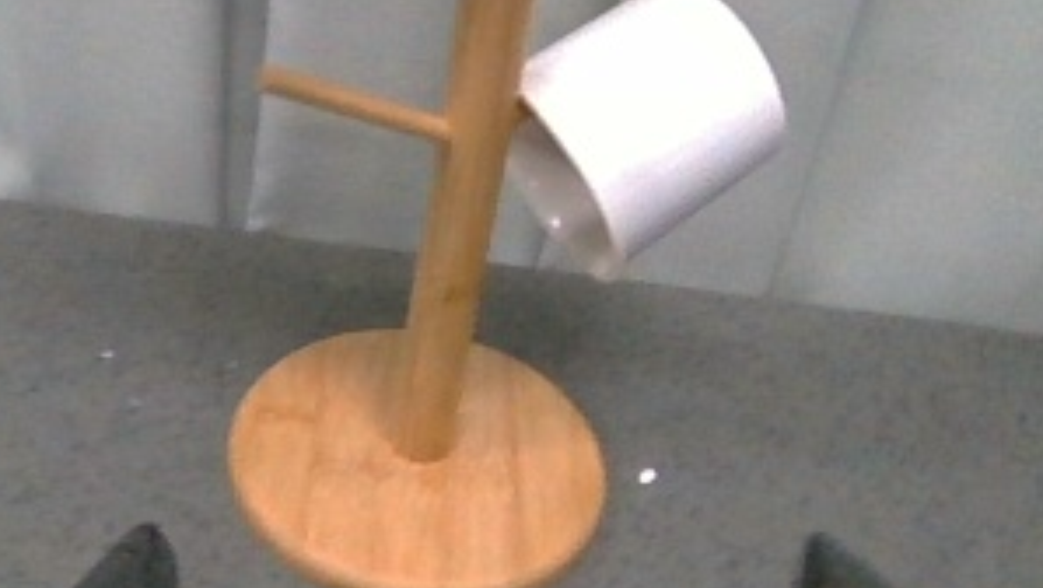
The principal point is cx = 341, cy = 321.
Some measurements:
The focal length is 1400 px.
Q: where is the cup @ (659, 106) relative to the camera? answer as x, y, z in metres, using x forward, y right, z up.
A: (0.395, 0.090, 0.061)
